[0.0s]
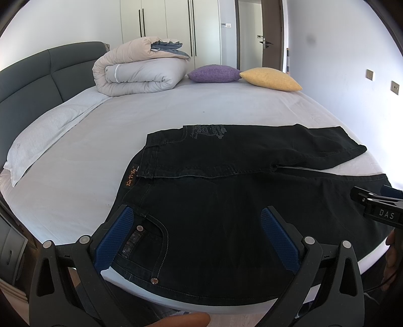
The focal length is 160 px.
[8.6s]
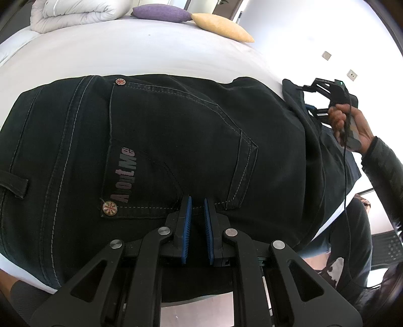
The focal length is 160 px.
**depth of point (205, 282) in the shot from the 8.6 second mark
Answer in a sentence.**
It's 9.7 centimeters away.

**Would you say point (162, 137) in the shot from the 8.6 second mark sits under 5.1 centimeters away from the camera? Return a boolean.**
False

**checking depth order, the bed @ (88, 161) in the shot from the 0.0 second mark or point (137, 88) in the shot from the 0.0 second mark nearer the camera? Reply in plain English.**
The bed @ (88, 161) in the shot from the 0.0 second mark, it seems.

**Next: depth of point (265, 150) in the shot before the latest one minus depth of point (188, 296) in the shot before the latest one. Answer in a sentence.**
The gap is 23.3 centimeters.

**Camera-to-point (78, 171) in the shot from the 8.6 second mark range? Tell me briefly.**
About 8.7 centimeters from the camera.

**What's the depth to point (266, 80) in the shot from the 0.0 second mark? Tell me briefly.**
Maybe 92.4 centimeters.

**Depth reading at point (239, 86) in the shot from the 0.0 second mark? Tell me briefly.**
Close to 101.4 centimeters.

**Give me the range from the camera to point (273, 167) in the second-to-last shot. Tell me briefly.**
34.7 centimeters, roughly.

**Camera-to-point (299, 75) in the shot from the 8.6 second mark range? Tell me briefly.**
Roughly 131.6 centimeters.

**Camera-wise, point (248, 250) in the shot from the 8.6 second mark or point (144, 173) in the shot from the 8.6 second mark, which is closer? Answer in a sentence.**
The nearer one is point (248, 250) in the shot from the 8.6 second mark.

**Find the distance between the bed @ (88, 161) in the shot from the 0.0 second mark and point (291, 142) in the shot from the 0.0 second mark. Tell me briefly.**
About 67.8 centimeters, straight-line.

